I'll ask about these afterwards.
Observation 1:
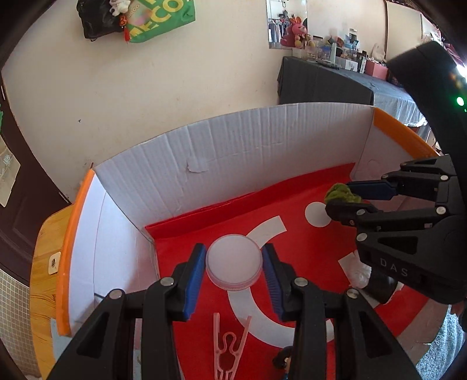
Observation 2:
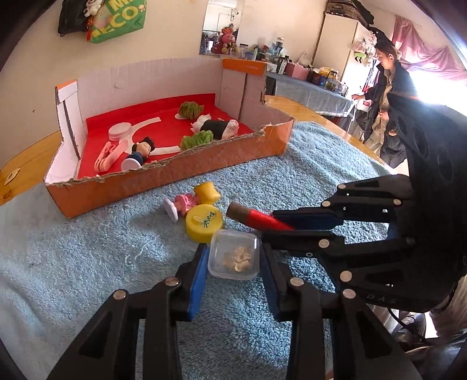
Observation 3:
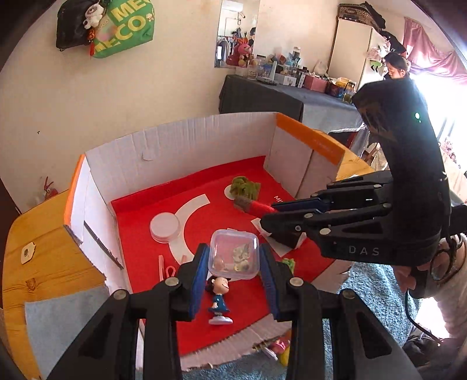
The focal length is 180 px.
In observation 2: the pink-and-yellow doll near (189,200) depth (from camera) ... 5.6 inches
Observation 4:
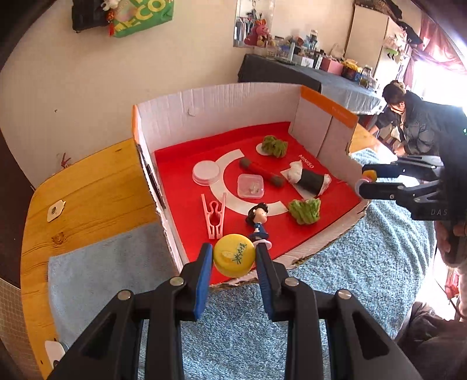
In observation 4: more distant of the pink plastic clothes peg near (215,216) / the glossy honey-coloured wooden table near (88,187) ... the glossy honey-coloured wooden table
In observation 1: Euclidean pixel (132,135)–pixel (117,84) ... 13.9 inches
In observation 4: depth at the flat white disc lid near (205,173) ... 9.4 inches
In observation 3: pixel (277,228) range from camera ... 5.9 inches
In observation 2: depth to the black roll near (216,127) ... 8.5 inches
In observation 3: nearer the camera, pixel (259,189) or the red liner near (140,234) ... the red liner near (140,234)
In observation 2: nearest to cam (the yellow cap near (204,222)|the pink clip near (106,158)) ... the yellow cap
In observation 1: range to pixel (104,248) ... 3.6 inches
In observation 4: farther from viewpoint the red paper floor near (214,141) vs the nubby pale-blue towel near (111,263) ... the red paper floor
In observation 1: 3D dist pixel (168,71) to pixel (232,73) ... 14.7 inches
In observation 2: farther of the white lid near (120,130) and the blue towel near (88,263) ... the white lid
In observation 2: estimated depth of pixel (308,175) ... 8.4 inches
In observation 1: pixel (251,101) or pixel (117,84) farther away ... pixel (251,101)
